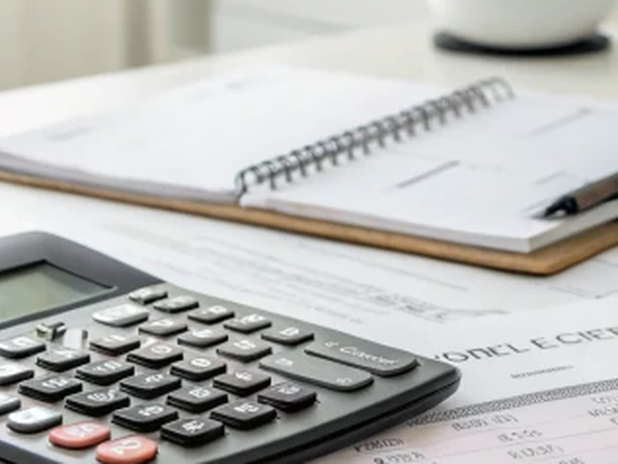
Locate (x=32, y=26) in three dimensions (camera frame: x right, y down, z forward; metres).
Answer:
(-0.40, -0.30, 2.34)

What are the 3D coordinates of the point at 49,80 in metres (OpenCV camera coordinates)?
(-0.37, -0.22, 2.36)

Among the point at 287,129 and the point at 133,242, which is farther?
the point at 287,129

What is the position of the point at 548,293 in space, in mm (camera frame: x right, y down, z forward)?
(102, 26, 686)

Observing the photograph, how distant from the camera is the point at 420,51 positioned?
1217 millimetres

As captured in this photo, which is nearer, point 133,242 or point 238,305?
point 238,305

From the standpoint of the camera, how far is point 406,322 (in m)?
0.65

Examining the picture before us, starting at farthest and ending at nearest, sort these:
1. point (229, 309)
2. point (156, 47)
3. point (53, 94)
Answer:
point (156, 47) → point (53, 94) → point (229, 309)

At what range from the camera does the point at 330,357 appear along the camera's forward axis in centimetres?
55

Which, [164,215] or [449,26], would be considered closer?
[164,215]

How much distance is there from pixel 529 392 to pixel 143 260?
0.78ft

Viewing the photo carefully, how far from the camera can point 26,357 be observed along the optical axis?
0.55m

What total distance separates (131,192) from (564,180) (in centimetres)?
22

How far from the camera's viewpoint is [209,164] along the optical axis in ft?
2.80

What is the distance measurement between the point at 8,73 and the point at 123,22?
0.20m

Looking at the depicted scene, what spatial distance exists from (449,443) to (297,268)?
0.22 m

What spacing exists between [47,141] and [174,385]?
403 millimetres

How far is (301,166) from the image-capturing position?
0.83 metres

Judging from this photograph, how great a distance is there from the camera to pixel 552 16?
3.79 ft

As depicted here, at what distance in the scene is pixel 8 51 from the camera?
91.3 inches

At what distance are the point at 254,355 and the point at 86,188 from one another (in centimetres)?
32

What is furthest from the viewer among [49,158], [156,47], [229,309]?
[156,47]

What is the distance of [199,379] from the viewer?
529mm
